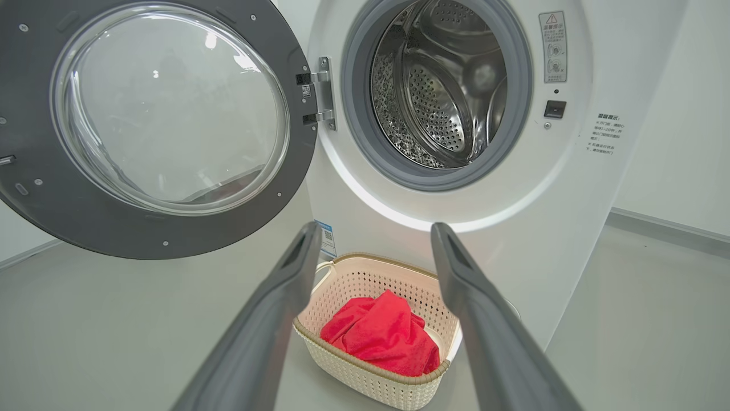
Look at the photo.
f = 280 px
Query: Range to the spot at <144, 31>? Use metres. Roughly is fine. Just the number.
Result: 0.30
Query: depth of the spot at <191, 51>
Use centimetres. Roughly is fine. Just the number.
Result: 34
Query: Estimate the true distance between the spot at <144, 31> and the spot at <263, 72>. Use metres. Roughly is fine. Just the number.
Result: 0.14
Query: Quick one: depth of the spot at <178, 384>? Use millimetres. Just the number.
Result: 495
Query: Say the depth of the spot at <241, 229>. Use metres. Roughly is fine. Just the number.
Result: 0.48
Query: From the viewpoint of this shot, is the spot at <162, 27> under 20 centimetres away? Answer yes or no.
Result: no
